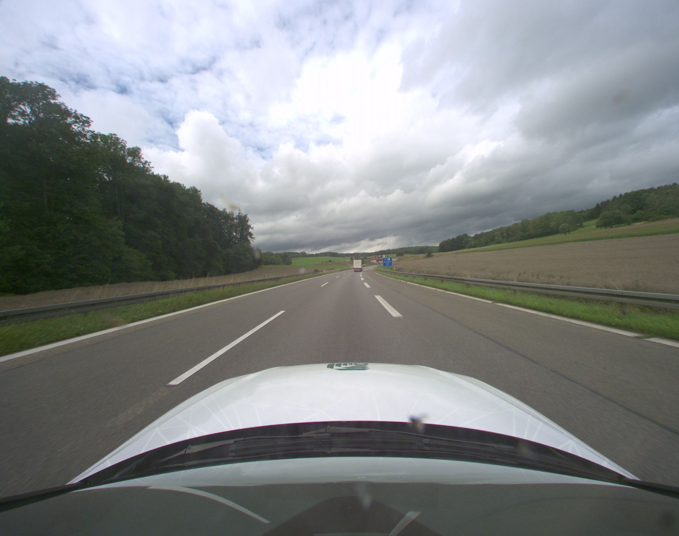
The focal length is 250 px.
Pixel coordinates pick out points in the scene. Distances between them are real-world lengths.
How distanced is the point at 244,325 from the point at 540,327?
24.5 feet

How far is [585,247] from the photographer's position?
2497 inches

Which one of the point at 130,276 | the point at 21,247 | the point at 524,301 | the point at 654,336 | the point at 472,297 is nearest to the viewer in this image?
the point at 654,336

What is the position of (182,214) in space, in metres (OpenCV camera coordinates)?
(-46.37, -14.70, 72.67)

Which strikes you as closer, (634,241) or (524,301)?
(524,301)

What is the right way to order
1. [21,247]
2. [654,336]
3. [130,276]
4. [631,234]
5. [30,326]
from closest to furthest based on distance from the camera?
[654,336], [30,326], [21,247], [130,276], [631,234]

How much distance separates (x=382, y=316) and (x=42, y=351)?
7675 millimetres

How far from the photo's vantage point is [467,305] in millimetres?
9699

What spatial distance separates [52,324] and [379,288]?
50.6 feet

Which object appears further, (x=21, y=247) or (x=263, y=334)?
(x=21, y=247)

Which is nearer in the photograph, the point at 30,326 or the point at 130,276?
the point at 30,326

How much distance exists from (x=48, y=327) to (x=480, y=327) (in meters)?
10.1

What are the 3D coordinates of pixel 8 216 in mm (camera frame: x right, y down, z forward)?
(-48314, -7165, 36600)

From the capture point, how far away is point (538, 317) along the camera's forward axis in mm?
7232

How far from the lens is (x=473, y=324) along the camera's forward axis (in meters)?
6.53

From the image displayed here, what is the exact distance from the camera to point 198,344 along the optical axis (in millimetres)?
5253

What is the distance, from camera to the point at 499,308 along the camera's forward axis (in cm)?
882

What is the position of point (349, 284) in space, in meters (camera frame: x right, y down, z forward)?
(0.50, 1.61, 23.13)

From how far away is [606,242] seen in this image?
65.8 metres

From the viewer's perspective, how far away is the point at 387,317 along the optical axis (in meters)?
7.69

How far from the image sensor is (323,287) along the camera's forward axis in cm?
2014

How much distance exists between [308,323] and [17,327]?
5.97m

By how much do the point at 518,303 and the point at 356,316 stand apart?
6.09m
